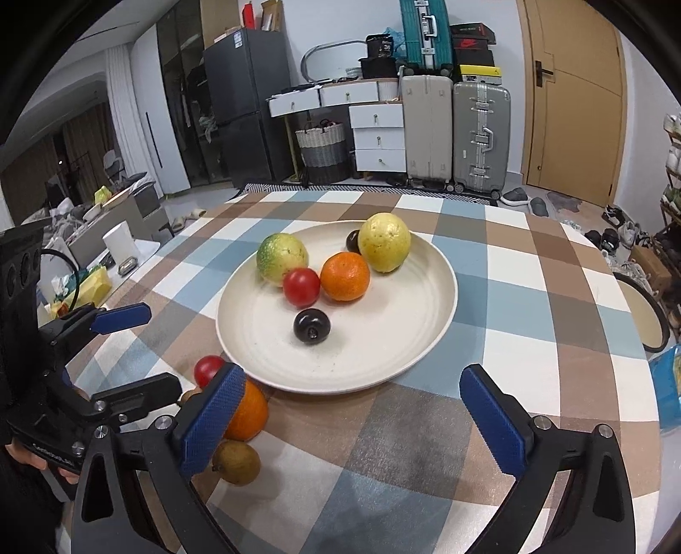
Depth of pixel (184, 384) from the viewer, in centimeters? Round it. roughly 18 cm
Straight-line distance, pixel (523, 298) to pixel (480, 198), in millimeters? roughly 1575 mm
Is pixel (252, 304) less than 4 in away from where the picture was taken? no
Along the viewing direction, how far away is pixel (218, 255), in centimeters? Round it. roughly 33 cm
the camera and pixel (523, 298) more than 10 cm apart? yes
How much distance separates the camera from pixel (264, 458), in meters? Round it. roughly 0.14 m
